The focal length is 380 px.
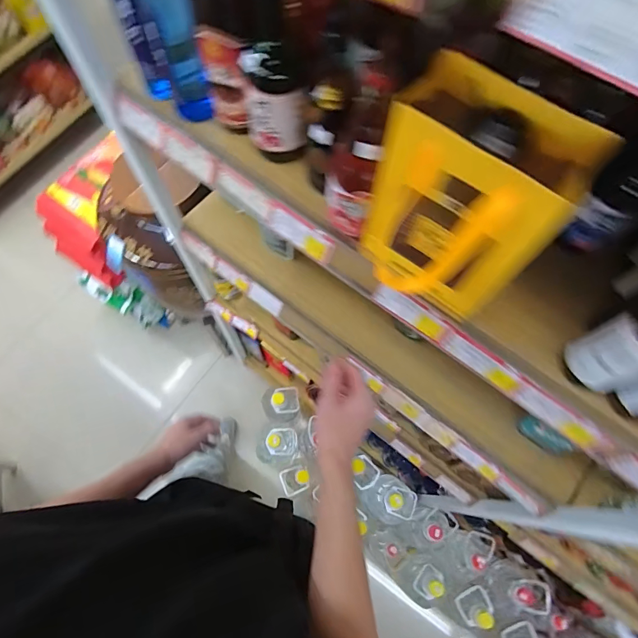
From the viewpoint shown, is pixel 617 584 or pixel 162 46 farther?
pixel 617 584

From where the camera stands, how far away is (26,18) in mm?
1639

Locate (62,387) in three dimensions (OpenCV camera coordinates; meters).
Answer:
(-1.457, 0.393, 2.096)

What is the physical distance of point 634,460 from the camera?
0.377 m

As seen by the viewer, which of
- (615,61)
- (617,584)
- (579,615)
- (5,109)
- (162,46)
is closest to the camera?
(615,61)

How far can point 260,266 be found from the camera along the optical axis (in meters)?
0.807

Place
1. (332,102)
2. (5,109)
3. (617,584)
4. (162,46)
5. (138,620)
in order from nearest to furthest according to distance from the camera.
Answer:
1. (138,620)
2. (332,102)
3. (162,46)
4. (617,584)
5. (5,109)

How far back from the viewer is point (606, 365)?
1.150 ft

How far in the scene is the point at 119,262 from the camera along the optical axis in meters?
1.050

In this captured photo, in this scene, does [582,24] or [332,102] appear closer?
[582,24]

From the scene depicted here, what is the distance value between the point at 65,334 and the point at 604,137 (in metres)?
2.430

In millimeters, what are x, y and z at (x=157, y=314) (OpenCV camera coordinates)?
(-717, -12, 1682)

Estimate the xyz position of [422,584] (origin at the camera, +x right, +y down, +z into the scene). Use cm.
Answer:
(32.2, 83.1, 112.9)

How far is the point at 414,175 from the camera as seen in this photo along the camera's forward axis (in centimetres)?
32.1

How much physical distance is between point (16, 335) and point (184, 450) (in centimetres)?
191.3

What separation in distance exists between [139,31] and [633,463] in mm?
706

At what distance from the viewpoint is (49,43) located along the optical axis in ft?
5.731

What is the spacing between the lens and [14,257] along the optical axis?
6.585 feet

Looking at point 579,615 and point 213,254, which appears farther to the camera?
point 579,615

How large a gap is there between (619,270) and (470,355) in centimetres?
17.9

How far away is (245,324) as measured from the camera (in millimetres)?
1057

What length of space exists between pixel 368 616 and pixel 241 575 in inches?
5.18

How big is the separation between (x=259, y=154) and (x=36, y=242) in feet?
6.797
